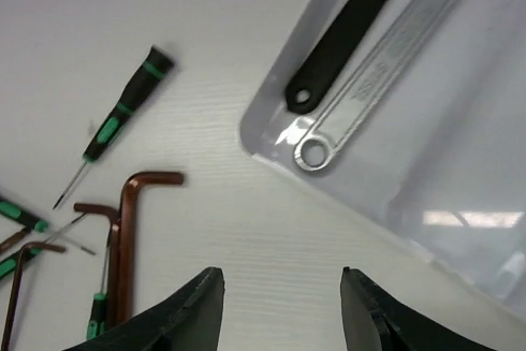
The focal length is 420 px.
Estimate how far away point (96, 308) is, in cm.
30.7
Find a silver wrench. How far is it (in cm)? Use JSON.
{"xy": [370, 91], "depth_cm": 26.2}
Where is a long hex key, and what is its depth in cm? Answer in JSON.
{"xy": [129, 242], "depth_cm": 30.5}
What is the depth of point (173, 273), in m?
0.302
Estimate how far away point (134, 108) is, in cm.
30.2
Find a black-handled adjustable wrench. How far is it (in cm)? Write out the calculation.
Position in the image: (344, 32)
Edge pixels: (330, 24), (359, 43)
Size in pixels = √((359 - 330)² + (43 - 24)²) = 35 px
Actual size ≈ 2.2 cm
Distance = focal length · actual size / size in pixels = 420 · 2.2 / 35 = 26.4 cm
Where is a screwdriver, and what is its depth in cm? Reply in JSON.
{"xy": [123, 113], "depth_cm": 29.9}
